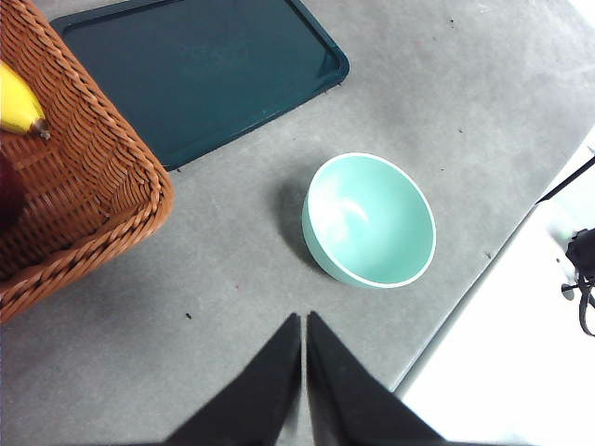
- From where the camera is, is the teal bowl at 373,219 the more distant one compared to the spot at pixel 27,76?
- Yes.
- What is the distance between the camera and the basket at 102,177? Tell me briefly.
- Close to 30.2 centimeters.
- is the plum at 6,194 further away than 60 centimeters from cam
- No.
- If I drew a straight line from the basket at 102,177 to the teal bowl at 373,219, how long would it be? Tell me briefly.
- Around 23.5 centimeters, point to point.
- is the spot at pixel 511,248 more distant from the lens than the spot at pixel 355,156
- Yes.
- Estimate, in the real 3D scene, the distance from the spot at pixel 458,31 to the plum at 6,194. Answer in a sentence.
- That's roughly 58.8 centimeters.
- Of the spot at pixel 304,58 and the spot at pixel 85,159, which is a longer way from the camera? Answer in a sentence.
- That's the spot at pixel 304,58.
